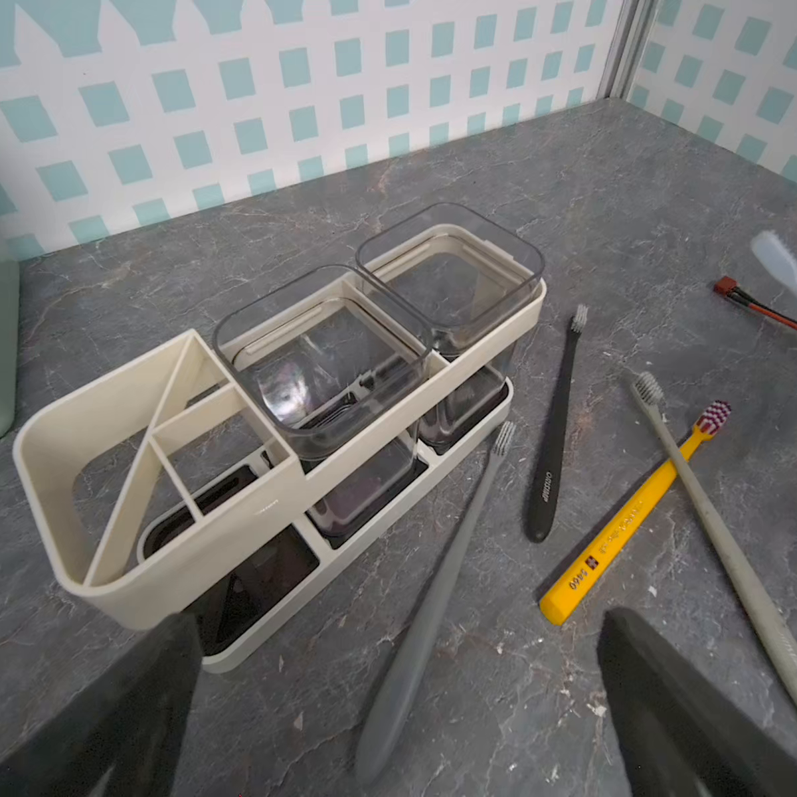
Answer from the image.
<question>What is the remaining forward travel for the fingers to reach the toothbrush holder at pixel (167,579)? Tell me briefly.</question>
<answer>I'd say 3.3 cm.</answer>
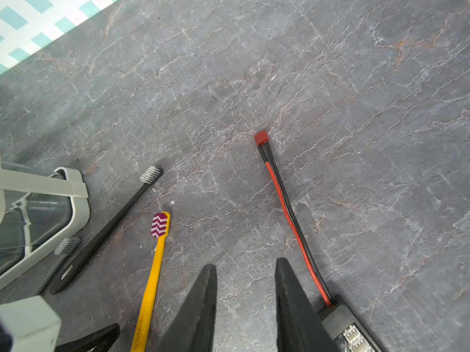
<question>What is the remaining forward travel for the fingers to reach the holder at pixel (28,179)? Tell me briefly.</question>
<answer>I'd say 12.1 cm.</answer>
